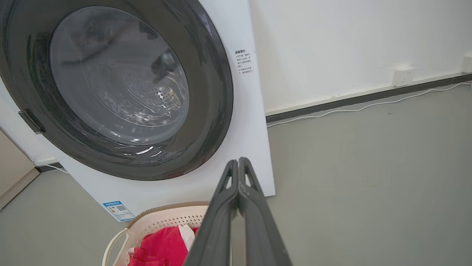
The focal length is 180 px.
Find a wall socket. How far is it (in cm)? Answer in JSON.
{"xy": [403, 76], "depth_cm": 81.8}
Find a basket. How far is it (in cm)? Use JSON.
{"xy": [182, 213], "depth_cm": 50.6}
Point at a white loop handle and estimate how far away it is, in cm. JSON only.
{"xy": [123, 232], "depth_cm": 47.9}
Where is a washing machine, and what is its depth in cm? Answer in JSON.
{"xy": [130, 73], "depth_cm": 40.5}
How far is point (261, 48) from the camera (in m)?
0.777
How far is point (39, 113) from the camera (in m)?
0.392
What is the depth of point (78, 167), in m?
0.503
